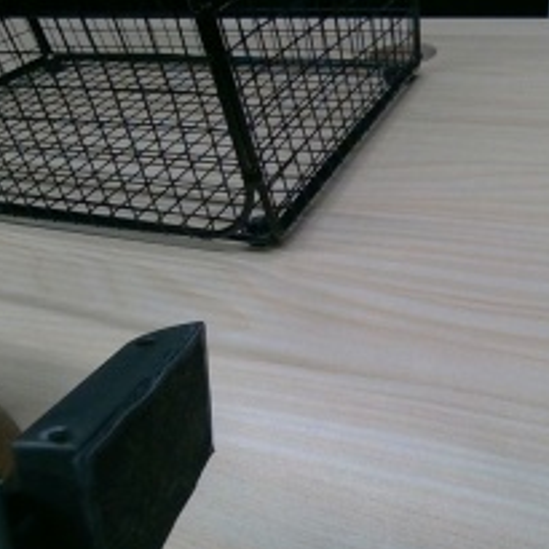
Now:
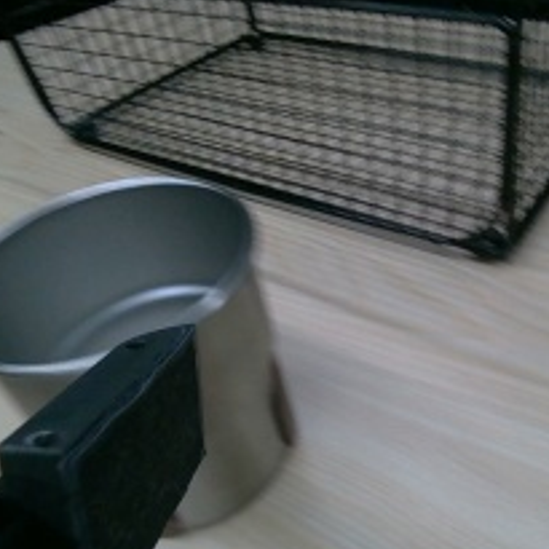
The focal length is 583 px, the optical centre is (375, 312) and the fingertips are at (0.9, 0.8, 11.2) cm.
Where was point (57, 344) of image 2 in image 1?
out of view
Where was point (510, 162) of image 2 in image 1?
[242, 143]
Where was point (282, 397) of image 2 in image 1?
out of view
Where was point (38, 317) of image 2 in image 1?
out of view
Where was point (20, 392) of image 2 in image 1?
out of view
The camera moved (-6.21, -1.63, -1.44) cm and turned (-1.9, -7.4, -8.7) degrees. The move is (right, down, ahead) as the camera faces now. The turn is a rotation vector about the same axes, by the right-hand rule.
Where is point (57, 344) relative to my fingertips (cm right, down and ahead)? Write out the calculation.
Match in image 1: out of view, so can't triangulate
Estimated depth ≈ 17.9 cm
Right of the camera = (x - centre x) * depth / focal length = (57 - 375) * 17.9 / 583 = -9.8 cm
Down from the camera = (y - centre y) * depth / focal length = (344 - 312) * 17.9 / 583 = 1.0 cm
Offset = (right, down, depth) - fingertips = (-9.8, 1.0, 17.9) - (0.9, 0.8, 11.2) = (-10.7, 0.2, 6.7) cm
Is that point where the fingertips would close? no
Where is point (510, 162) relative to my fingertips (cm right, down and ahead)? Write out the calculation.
Match in image 1: (242, 143)
Lens distortion: small
Without the rotation = (242, 143) rotated by (1.9, 7.4, 8.7) degrees = (346, 113)
Disparity in x = 346 - 510 = -164 px
Pixels from centre = 346 - 375 = -29 px
Depth = (focal length * move right - pixels from centre * move ahead) / disparity = (583 * (-6.21) - (-29) * (-1.44)) / (-164) = (-3620.43 - 41.76) / (-164) = -3662.19 / (-164) = 22.3 cm
Right of the camera = (x - centre x) * depth / focal length = (510 - 375) * 22.3 / 583 = 5.2 cm
Down from the camera = (y - centre y) * depth / focal length = (162 - 312) * 22.3 / 583 = -5.7 cm
Offset = (right, down, depth) - fingertips = (5.2, -5.7, 22.3) - (0.9, 0.8, 11.2) = (4.3, -6.5, 11.1) cm
Is that point where the fingertips would close? no
